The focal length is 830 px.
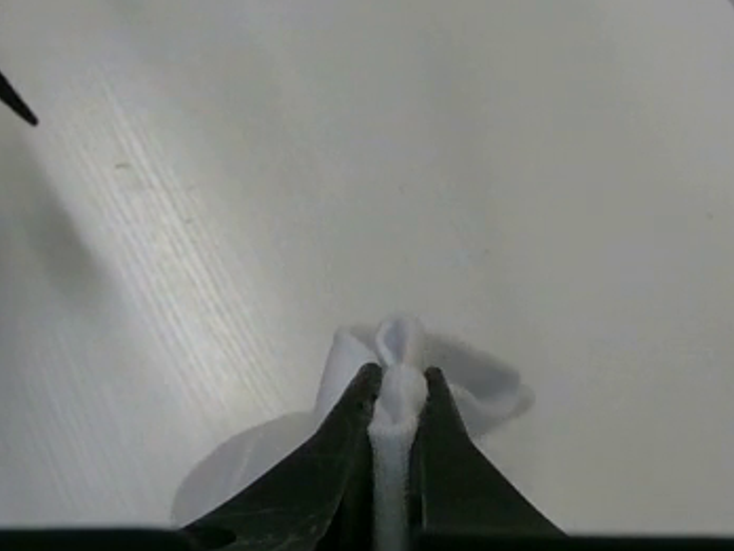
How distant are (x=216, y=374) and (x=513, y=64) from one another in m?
0.27

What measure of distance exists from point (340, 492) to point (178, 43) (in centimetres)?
46.6

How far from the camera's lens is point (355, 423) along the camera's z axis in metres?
0.11

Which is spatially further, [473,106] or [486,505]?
[473,106]

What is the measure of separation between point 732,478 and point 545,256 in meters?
0.18

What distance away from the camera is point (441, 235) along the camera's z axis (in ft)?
1.66

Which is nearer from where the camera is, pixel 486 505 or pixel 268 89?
pixel 486 505

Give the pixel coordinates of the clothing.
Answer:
[450,374]

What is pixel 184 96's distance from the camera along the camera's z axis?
19.84 inches

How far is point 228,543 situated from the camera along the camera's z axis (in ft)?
0.24

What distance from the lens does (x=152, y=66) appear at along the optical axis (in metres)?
0.51

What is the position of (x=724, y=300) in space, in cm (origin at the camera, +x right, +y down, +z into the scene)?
(23.2, 1.7, 52.0)

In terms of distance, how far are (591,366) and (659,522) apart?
0.331ft

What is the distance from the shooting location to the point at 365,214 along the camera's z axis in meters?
0.50

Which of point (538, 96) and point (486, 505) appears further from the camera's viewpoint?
point (538, 96)

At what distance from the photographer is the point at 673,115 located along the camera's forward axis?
21.49 inches

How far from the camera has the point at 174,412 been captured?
1.513 feet

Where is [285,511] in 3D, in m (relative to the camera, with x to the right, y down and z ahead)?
(-0.008, 0.024, 0.083)
